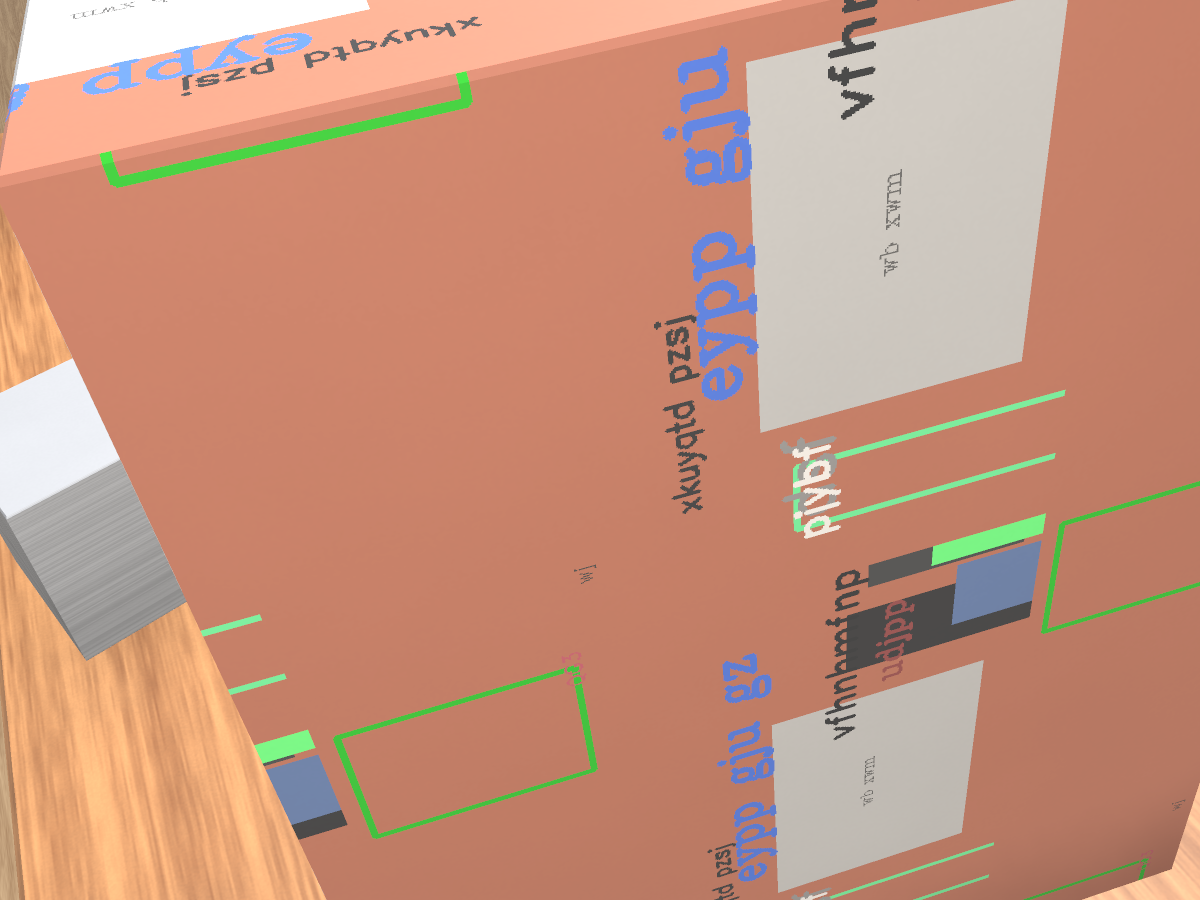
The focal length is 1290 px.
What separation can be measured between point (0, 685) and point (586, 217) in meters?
0.296

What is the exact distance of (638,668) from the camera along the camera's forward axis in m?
0.191

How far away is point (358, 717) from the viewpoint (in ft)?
0.594

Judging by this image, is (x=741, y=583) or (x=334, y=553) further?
(x=741, y=583)

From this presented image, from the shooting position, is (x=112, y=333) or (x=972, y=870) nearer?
(x=112, y=333)

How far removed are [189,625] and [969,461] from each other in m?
0.261

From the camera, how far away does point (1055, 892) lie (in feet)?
0.900

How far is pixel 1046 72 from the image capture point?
147 mm

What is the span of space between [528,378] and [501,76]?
38mm

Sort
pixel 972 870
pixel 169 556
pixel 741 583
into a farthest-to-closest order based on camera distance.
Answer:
pixel 972 870
pixel 741 583
pixel 169 556

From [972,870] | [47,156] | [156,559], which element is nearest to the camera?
[47,156]

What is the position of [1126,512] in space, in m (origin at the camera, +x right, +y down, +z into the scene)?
(0.082, 0.010, 0.201)

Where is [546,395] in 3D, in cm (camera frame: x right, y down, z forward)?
(-0.6, -0.7, 15.5)

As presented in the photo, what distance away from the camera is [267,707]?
0.573ft

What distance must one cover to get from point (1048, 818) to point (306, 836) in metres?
0.146

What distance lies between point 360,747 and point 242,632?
0.030 m

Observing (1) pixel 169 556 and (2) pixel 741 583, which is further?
(2) pixel 741 583

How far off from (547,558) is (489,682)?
0.078 ft

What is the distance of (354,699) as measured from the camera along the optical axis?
17.9cm

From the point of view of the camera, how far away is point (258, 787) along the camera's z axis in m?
0.328

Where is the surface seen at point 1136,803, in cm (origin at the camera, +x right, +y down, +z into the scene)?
(10.8, 7.1, 26.0)

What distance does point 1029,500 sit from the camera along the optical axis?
193 mm

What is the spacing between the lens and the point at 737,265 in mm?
152
